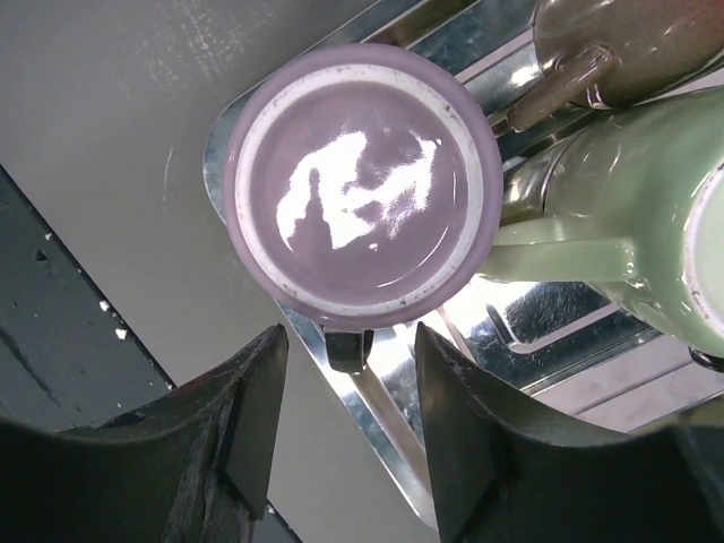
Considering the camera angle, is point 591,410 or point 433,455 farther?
point 591,410

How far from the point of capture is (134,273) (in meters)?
0.23

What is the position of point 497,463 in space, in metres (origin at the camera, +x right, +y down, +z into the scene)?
(0.020, 0.027, 0.064)

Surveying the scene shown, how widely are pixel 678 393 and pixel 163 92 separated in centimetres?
29.0

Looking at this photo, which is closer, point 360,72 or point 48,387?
point 360,72

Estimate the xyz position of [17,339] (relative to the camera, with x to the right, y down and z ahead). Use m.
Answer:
(-0.188, 0.035, 0.239)

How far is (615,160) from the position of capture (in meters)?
0.15

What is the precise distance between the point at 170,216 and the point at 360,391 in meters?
0.13

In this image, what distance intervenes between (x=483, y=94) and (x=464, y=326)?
10.8cm

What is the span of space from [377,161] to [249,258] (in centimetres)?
4.7

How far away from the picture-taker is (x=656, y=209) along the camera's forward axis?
0.12 m

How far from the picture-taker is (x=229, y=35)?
0.20m

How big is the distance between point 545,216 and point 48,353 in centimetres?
26.7

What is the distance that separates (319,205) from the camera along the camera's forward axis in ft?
0.42

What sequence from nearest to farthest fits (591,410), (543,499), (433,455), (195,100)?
(543,499)
(433,455)
(195,100)
(591,410)

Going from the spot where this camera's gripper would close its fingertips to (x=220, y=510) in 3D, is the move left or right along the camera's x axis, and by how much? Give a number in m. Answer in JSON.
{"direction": "left", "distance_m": 0.020}

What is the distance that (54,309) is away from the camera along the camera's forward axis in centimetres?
23.4

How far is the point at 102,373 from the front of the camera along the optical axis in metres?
0.24

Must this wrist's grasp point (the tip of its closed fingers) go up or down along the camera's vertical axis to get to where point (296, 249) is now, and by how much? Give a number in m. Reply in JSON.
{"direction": "up", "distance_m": 0.028}

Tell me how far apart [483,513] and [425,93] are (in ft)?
0.32

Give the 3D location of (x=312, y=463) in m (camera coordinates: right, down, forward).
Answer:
(-0.028, 0.106, 0.248)

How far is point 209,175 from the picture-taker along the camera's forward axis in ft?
0.67

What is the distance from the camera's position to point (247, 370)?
0.332 feet

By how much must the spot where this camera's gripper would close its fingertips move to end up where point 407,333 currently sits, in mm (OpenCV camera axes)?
(27, 9, 75)

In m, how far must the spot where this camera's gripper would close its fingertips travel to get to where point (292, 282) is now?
0.03

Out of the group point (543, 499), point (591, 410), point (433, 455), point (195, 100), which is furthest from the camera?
point (591, 410)

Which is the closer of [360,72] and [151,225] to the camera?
[360,72]
